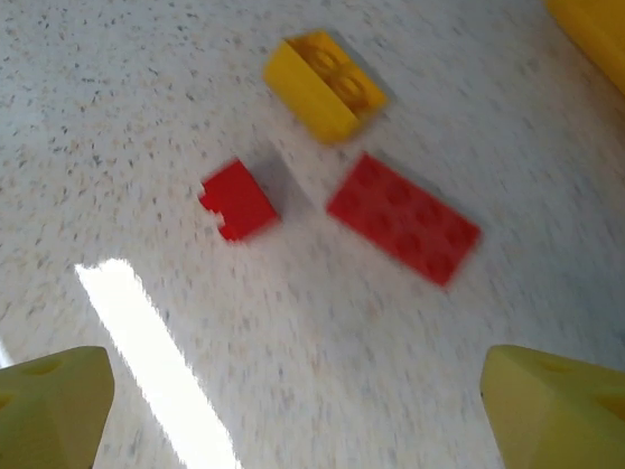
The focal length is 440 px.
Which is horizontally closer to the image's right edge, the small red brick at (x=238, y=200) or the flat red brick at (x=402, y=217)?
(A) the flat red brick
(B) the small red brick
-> A
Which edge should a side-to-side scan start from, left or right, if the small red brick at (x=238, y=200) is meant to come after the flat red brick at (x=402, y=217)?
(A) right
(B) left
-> A
